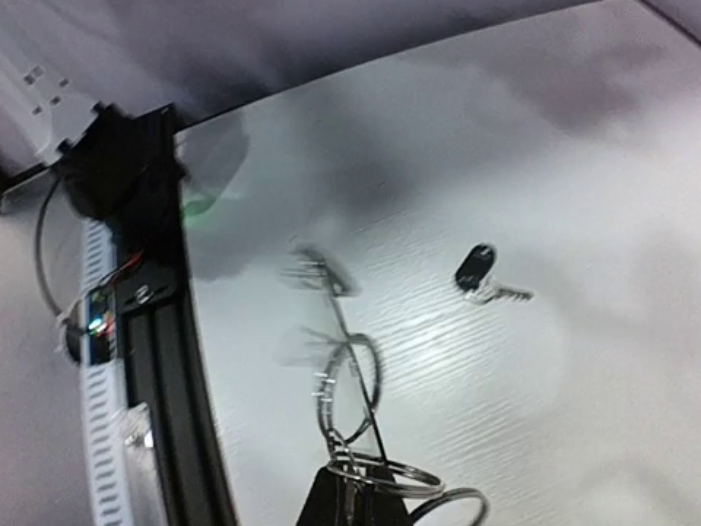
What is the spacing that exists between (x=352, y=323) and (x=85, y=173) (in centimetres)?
25.0

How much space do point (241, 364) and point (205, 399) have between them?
0.043m

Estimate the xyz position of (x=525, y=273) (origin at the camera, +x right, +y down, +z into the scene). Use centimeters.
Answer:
(14.6, 1.0, 40.2)

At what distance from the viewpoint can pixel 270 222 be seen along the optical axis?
1.583ft

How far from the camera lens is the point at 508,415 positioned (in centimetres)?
34.2

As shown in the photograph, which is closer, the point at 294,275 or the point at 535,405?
the point at 535,405

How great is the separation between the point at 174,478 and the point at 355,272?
0.758ft

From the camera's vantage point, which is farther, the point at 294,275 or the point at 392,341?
the point at 294,275

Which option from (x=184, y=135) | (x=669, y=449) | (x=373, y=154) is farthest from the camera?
(x=184, y=135)

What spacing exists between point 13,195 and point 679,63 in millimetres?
927

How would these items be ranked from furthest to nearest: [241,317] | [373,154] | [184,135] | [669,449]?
[184,135] → [373,154] → [241,317] → [669,449]

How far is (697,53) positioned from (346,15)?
0.483 meters

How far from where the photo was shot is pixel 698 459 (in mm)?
287

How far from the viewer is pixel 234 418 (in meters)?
0.378

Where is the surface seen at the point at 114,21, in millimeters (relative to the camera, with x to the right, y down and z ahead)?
(-288, -288, 509)

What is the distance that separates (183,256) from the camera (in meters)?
0.474

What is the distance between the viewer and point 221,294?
446mm

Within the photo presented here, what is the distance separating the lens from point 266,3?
554 millimetres

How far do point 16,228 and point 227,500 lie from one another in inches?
18.21

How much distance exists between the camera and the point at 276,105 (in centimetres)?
58.3

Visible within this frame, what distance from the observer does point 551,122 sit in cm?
49.2

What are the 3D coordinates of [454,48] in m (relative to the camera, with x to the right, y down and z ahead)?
(0.134, -0.272, 0.588)

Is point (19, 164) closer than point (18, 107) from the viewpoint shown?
No
